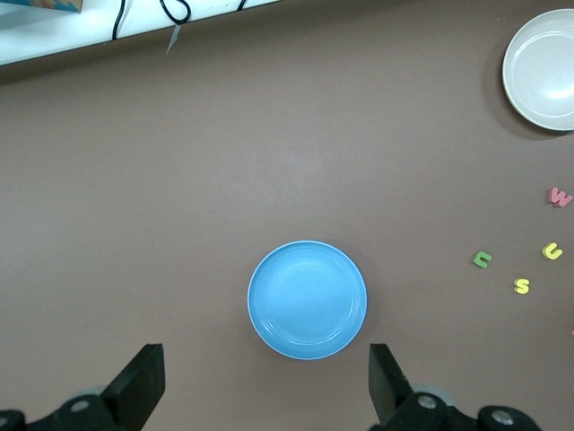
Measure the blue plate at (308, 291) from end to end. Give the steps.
Physical size ~ 19.6 cm
Edge pixels: (247, 300), (366, 300)
Size in the image = 366 - 247 = 119 px
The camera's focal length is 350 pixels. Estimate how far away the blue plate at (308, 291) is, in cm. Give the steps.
Depth = focal length * physical size / size in the image = 350 * 19.6 / 119 = 57.6 cm
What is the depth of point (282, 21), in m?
0.60
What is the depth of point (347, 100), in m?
0.59
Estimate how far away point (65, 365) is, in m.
0.62
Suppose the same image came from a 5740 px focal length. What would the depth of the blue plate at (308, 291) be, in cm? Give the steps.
Depth = focal length * physical size / size in the image = 5740 * 19.6 / 119 = 945.4 cm
